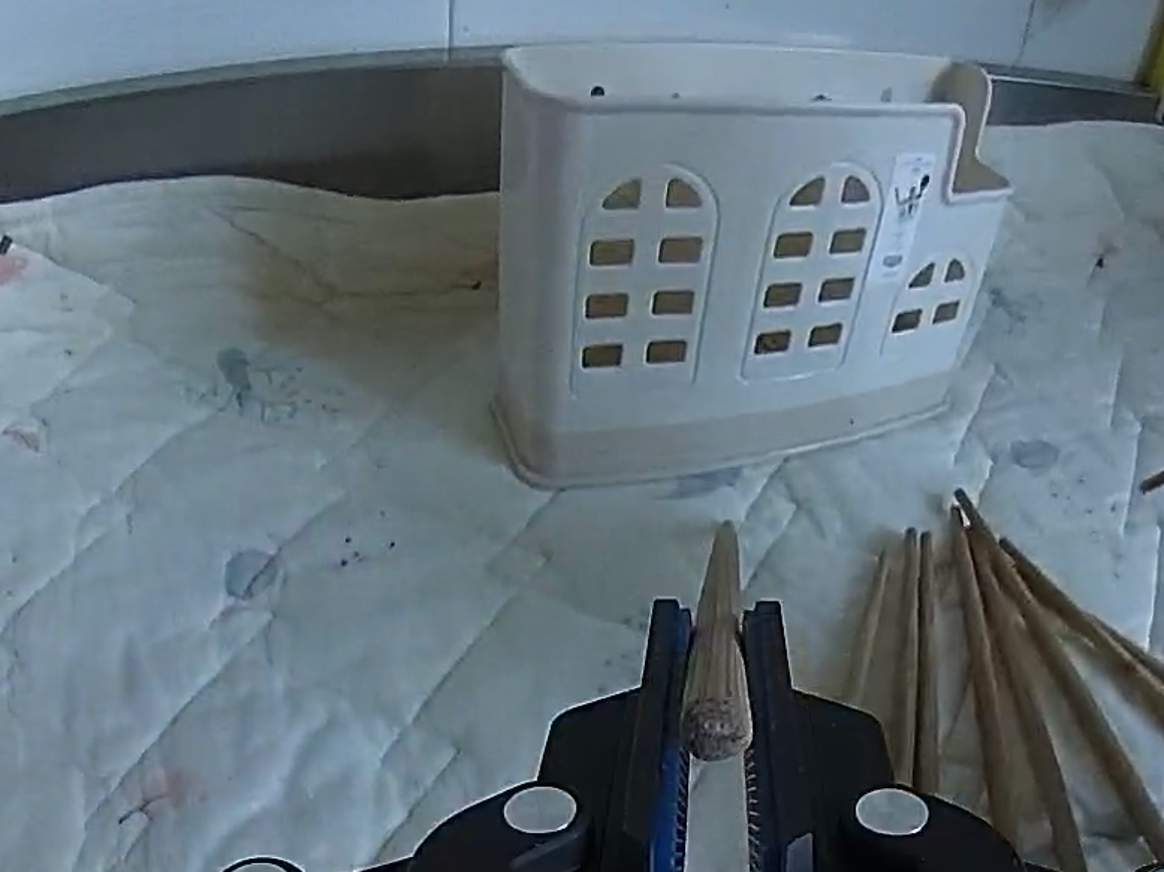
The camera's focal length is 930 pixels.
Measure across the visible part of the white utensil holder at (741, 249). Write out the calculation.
Real size ≈ 15.6 cm
Opposite edges: (750, 460), (757, 47)
Size in pixels = √((757 - 750)² + (460 - 47)²) = 413 px
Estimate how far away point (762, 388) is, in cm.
33.6
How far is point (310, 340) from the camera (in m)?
0.374
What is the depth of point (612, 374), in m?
0.310
